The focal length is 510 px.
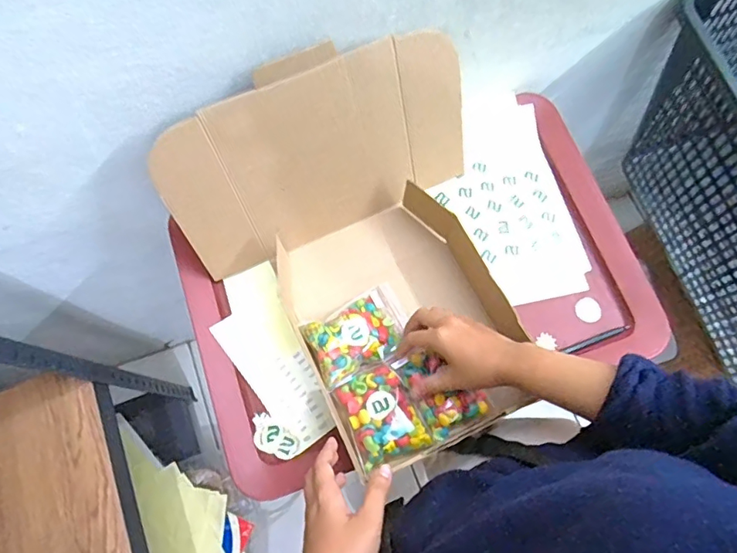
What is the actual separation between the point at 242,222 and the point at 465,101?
1.031 ft

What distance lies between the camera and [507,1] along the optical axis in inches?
19.92

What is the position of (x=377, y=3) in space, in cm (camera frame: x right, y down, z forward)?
(0.8, -24.5, 45.4)

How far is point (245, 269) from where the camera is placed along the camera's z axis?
24.42 inches

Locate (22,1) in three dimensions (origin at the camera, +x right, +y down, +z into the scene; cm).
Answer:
(-23.8, -18.9, 34.9)

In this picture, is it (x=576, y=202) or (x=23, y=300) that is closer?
(x=576, y=202)

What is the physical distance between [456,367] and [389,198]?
24.6cm

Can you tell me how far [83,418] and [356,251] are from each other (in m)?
0.48

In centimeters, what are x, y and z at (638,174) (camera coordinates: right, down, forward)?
(42.9, -16.3, 80.5)

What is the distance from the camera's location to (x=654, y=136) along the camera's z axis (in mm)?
733

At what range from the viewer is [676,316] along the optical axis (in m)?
0.85

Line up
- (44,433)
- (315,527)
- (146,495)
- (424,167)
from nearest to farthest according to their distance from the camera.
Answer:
1. (315,527)
2. (424,167)
3. (44,433)
4. (146,495)

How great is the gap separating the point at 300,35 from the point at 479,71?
244mm

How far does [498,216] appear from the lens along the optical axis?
644mm

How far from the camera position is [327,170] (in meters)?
0.57

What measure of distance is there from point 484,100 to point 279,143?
28.1cm

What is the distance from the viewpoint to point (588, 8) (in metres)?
0.56

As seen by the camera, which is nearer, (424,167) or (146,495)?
(424,167)

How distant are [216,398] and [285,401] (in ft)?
0.25

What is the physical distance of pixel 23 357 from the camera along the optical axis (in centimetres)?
59.5

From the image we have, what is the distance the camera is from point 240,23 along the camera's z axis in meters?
0.42

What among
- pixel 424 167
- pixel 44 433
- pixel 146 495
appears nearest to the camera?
pixel 424 167

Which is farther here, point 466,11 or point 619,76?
point 619,76
